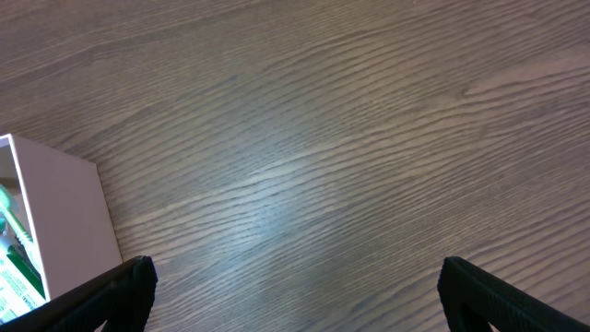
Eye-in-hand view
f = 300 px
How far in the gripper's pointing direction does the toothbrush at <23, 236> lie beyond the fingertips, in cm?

14.4 cm more.

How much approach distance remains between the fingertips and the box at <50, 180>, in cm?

Something like 14.7 cm.

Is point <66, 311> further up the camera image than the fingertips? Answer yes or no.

No.

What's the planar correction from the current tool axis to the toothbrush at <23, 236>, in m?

Move the gripper 0.245 m left and 0.100 m down.

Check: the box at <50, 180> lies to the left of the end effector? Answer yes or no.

Yes.

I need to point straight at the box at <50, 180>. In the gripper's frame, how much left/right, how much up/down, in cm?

In the gripper's frame, pointing the fingers straight at the box at <50, 180> calls for a shift of 20.4 cm left and 4.4 cm down.

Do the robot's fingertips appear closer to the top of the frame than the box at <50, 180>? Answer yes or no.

No.

